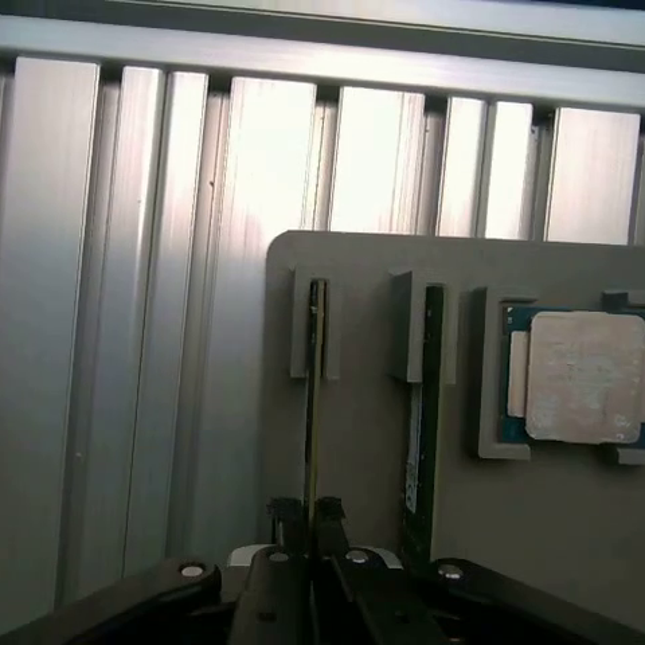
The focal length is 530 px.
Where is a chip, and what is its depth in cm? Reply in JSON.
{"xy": [586, 376], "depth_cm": 17.4}
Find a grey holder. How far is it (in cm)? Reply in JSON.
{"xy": [562, 536], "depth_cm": 18.8}
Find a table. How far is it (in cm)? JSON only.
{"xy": [105, 336], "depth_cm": 19.3}
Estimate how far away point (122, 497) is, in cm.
19.3
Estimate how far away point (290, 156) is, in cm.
19.3
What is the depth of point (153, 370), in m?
0.193
